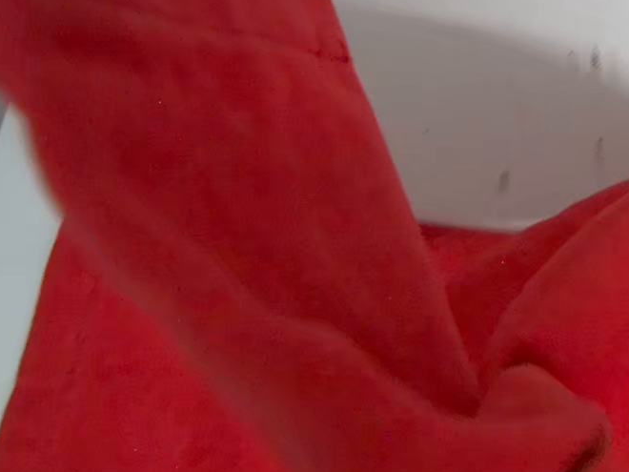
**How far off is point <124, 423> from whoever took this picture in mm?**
roughly 262 mm

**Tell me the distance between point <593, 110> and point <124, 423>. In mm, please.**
roughly 199 mm

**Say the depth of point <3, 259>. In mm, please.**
roughly 294 mm

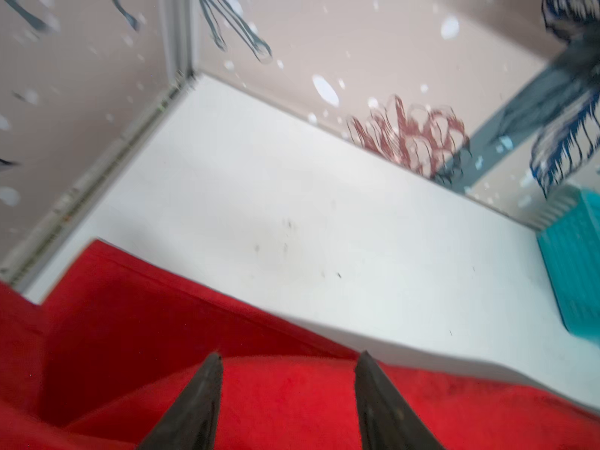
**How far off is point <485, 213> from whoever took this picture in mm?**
roughly 538 mm

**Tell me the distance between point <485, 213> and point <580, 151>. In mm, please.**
roughly 167 mm

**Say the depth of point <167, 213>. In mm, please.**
roughly 322 mm

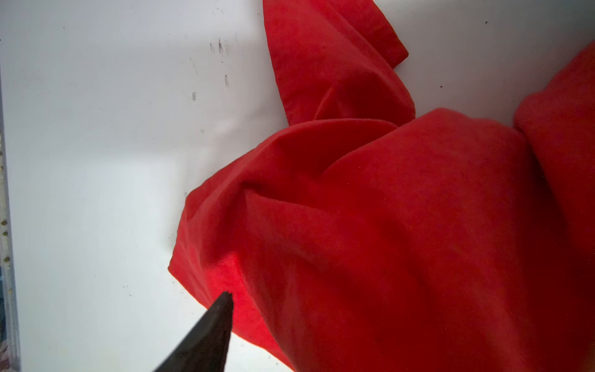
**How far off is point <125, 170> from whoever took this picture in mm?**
roughly 229 mm

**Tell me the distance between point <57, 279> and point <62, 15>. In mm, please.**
roughly 268 mm

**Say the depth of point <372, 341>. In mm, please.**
roughly 84 mm

